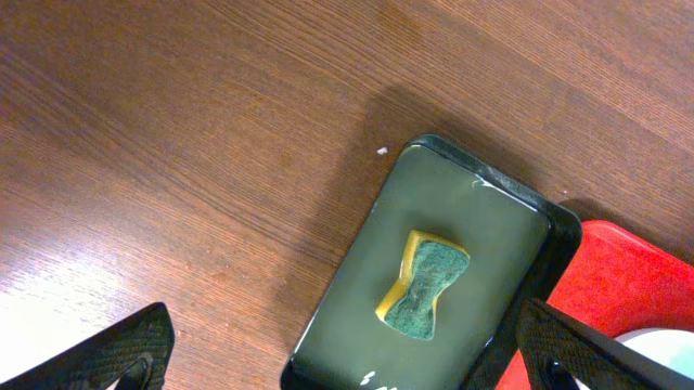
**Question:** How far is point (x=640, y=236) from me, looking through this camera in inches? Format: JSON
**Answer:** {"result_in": 14.4}

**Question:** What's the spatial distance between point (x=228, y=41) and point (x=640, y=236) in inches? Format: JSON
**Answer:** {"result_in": 18.0}

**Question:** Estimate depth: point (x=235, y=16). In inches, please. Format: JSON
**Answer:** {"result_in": 12.5}

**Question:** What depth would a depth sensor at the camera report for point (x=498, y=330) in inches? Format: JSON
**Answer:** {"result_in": 14.2}

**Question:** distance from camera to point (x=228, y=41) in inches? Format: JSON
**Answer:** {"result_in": 12.5}

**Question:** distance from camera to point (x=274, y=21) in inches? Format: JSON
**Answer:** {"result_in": 12.6}

